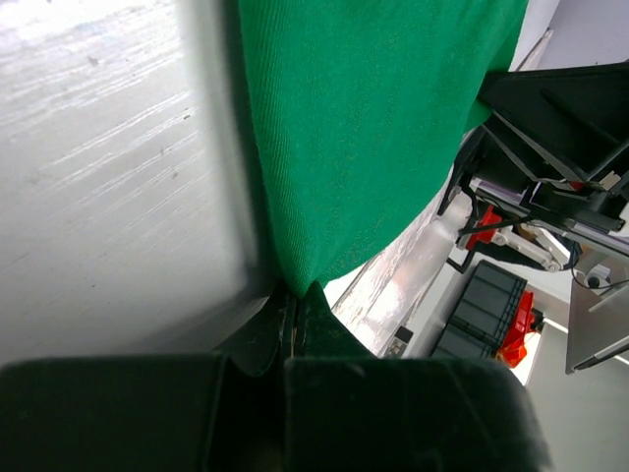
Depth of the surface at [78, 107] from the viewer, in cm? Roughly 5.3 cm.
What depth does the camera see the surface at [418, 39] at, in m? Roughly 0.132 m.
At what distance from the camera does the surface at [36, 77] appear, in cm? Roughly 4.7 cm.
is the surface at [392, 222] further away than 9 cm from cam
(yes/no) Yes.
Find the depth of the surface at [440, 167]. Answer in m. Roughly 0.205 m.
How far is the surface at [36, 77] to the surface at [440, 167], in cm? Roughly 18.9 cm.
